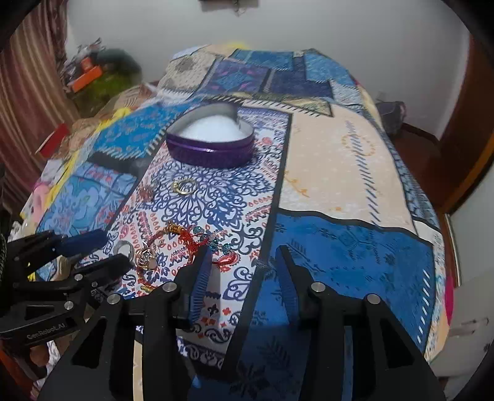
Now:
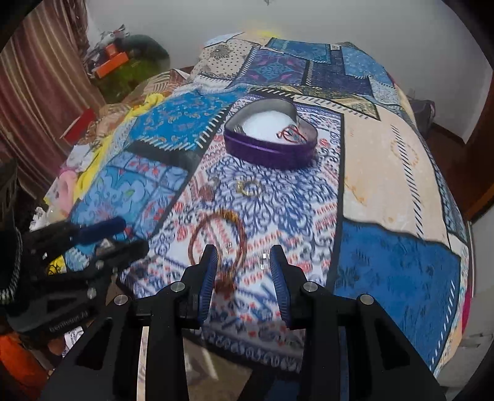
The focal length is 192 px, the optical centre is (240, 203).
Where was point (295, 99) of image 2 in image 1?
[244, 104]
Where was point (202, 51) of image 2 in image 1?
[168, 65]
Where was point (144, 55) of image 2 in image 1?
[118, 69]
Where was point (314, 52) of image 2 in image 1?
[277, 61]
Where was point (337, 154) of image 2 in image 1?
[279, 151]
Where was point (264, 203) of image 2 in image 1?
[197, 200]
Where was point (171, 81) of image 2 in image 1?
[141, 95]
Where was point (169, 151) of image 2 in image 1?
[123, 160]
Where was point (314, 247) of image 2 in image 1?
[243, 237]
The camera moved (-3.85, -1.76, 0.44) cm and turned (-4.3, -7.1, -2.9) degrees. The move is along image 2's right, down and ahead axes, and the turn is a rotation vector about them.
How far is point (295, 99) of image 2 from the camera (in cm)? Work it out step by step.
In image 1: (244, 104)
Lens distortion: too large to triangulate
Estimated depth: about 27.0 cm
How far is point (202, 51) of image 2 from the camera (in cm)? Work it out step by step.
In image 1: (168, 65)
Lens distortion: too large to triangulate
Estimated depth: about 54.6 cm
